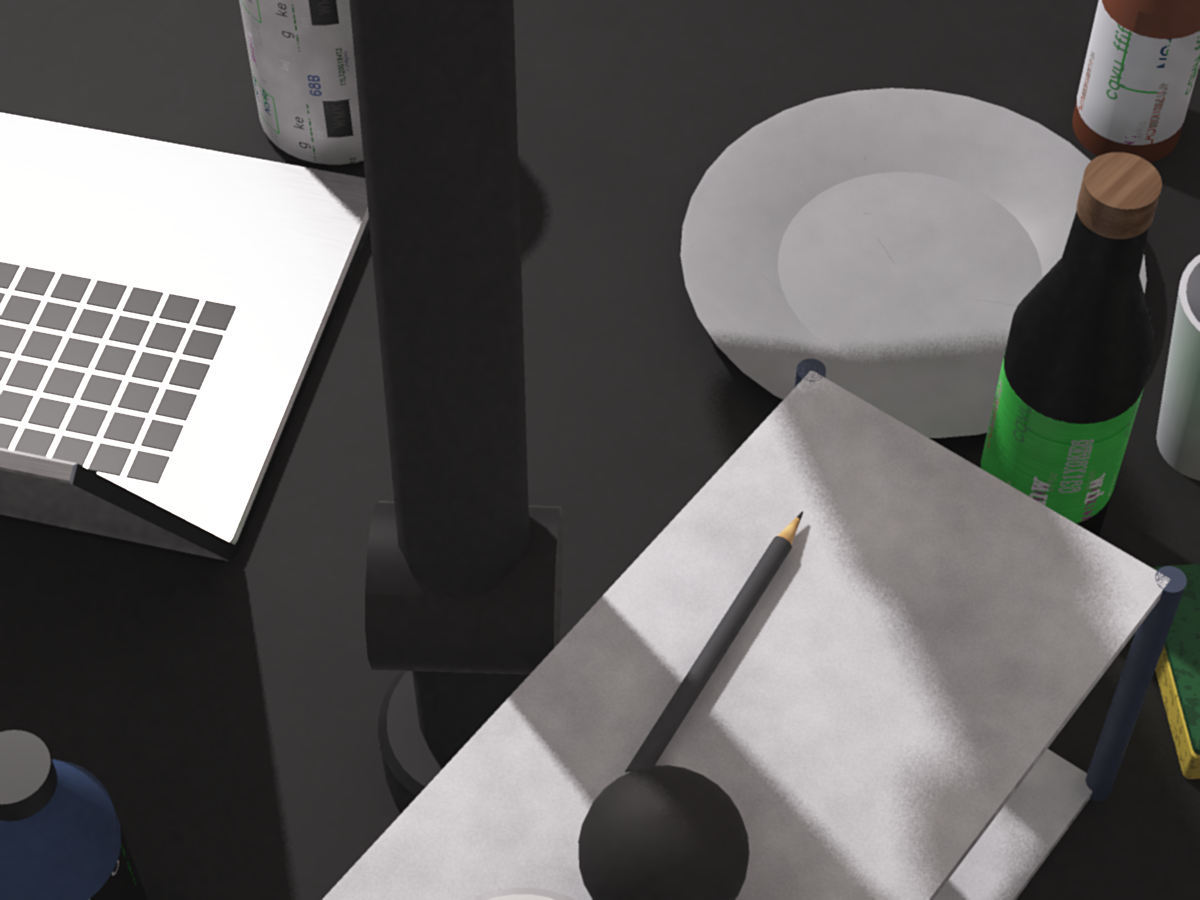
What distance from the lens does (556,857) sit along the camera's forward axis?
0.796 m

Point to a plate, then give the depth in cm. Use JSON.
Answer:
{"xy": [881, 247], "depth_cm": 117.4}

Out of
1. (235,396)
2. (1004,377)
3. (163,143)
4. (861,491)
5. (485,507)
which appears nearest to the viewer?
(485,507)

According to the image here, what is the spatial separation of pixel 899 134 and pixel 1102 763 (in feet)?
1.275

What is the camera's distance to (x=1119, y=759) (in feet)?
3.160

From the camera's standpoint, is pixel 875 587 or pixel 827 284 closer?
pixel 875 587

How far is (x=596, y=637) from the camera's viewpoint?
84.9 cm

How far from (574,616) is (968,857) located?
8.16 inches

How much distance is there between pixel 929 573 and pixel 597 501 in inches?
10.02

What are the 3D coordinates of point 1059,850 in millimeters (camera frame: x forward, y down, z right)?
(977, 169, 194)

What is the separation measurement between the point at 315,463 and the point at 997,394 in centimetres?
32.4

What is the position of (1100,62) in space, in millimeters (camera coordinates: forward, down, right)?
(1175, -197, 254)

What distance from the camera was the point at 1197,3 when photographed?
112.9 cm

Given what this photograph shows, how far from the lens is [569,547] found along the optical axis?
1.070 metres

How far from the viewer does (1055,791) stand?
98.6cm

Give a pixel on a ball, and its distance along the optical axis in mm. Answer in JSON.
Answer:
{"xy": [663, 839], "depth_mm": 738}

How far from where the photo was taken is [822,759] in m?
0.818

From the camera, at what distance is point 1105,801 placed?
991mm

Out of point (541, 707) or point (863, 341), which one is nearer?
point (541, 707)
